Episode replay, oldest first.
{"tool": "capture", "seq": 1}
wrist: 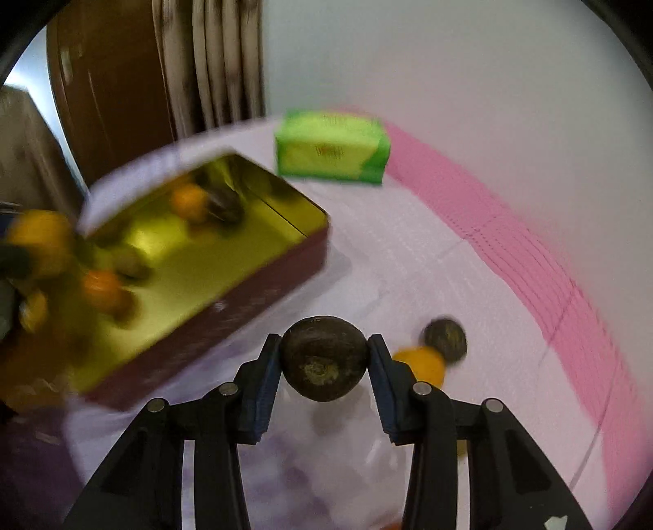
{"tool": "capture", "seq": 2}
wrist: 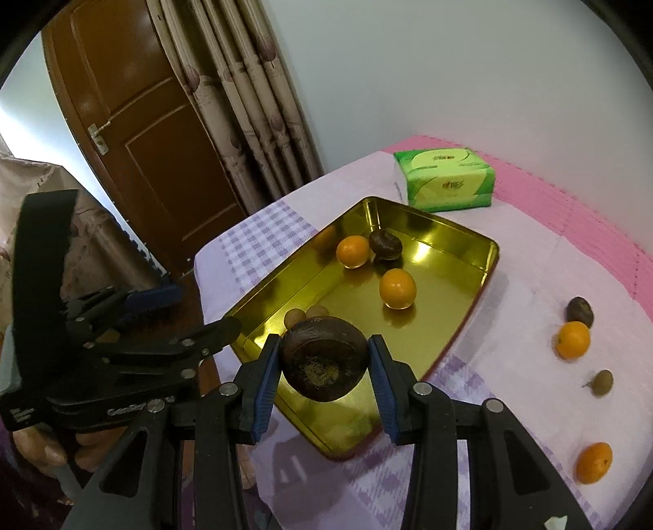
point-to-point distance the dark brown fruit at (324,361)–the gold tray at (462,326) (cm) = 11.5
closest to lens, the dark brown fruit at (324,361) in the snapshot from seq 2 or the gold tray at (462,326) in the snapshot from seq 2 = dark brown fruit
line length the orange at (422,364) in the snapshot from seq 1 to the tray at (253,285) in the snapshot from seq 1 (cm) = 11.7
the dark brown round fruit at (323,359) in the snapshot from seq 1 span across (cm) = 3.9
